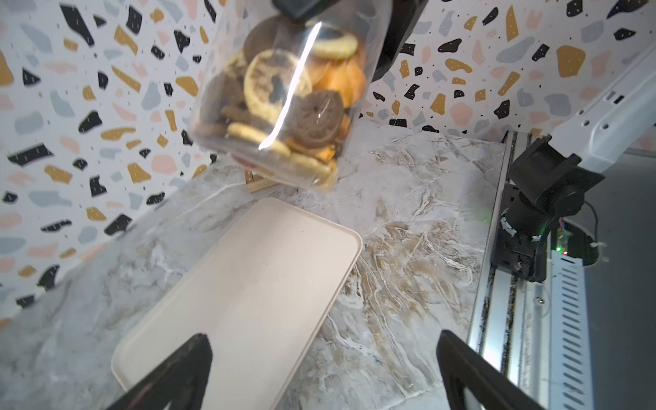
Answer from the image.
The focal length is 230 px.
Give the fingertip-relative position of the jar, gripper frame. Give it in metres. Reply in plain English. It needs 0.016 metres left, 0.093 metres up and 0.053 metres forward.
Compute the distance along the gripper's forward axis from the finger tips to the beige rectangular tray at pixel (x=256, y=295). Give it in metres. Reply in plain English. About 0.227 metres.
